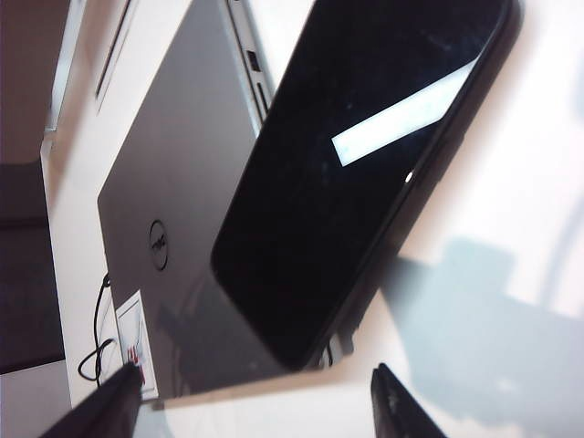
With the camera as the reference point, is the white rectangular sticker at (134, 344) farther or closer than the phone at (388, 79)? farther
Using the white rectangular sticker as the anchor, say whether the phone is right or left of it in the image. right
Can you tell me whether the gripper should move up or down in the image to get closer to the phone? up
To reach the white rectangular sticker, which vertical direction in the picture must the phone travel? down
